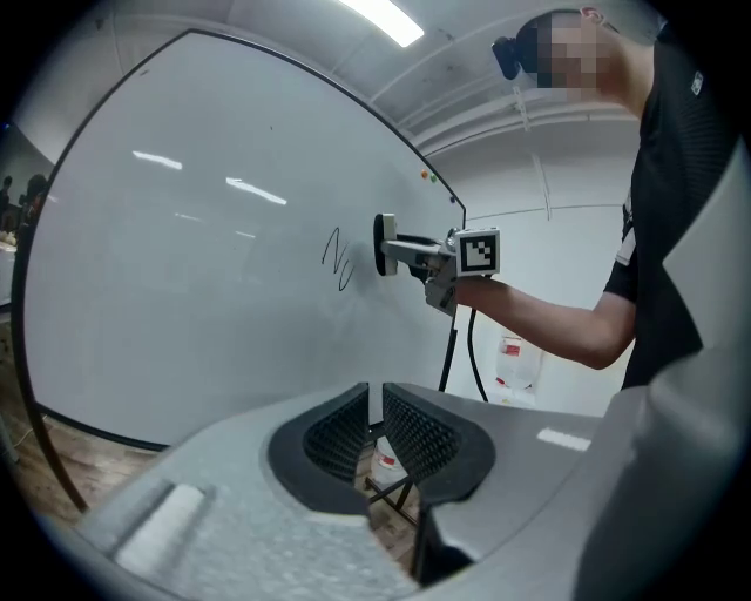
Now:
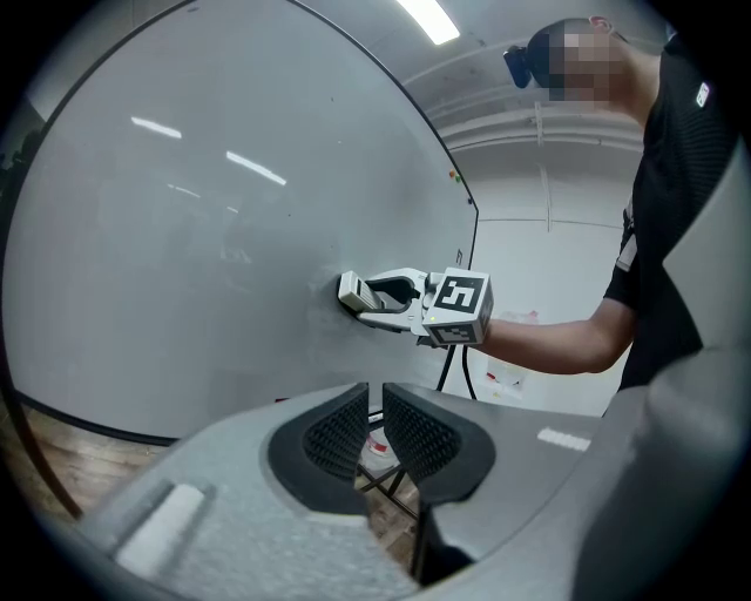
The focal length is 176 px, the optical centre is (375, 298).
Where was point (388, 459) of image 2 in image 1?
[397, 472]
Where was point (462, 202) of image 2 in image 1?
[447, 202]
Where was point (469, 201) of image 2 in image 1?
[452, 200]
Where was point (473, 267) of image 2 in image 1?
hidden
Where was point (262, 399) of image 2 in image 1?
[230, 415]
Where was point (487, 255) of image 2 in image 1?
hidden
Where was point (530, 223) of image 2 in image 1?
[528, 214]
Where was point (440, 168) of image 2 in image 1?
[408, 171]
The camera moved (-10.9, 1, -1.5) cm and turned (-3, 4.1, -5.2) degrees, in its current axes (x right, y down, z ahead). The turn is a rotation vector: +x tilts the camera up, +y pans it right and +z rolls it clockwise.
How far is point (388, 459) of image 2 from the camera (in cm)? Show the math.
In image 1: (397, 472)
Lens distortion: too large to triangulate
Estimated depth: about 96.8 cm
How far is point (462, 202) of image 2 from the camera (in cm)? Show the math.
In image 1: (447, 202)
Lens distortion: too large to triangulate
Estimated depth: about 64.5 cm
